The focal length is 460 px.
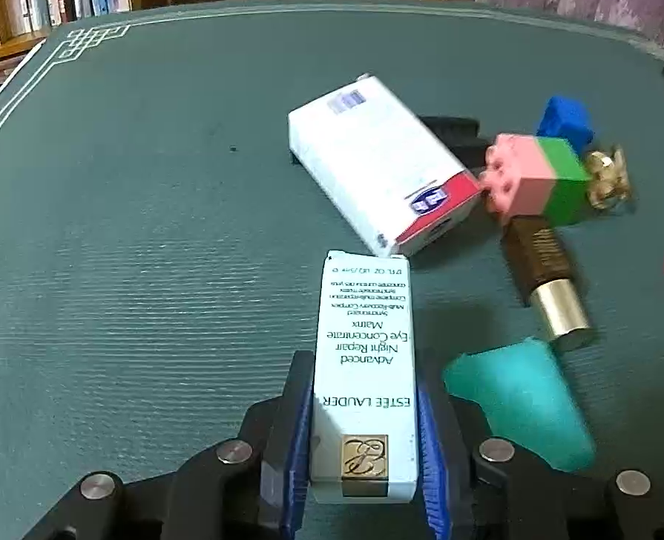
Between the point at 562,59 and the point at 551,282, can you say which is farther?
the point at 562,59

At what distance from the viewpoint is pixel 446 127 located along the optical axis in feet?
0.74

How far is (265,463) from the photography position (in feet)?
0.26

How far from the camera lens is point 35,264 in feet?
0.60

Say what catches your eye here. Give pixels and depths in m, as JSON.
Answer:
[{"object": "slim white carton", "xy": [363, 347], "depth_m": 0.112}, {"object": "green mat", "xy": [107, 271], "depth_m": 0.181}]

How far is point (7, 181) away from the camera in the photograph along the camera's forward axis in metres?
0.22

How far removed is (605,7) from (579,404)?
66.6 centimetres

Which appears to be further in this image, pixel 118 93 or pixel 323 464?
pixel 118 93

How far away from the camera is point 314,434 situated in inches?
3.96

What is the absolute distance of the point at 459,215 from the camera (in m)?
0.18

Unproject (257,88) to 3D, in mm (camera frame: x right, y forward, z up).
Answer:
(-51, 285, 120)

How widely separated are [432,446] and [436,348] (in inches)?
3.14

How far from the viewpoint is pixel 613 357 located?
159mm

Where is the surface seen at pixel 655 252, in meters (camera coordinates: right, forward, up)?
(0.170, 0.197, 0.007)

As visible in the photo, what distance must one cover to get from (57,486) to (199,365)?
70 millimetres

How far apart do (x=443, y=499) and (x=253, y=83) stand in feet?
0.93

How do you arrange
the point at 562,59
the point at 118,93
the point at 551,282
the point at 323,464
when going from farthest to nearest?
the point at 562,59 > the point at 118,93 > the point at 551,282 > the point at 323,464

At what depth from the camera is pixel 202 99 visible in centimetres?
27.6
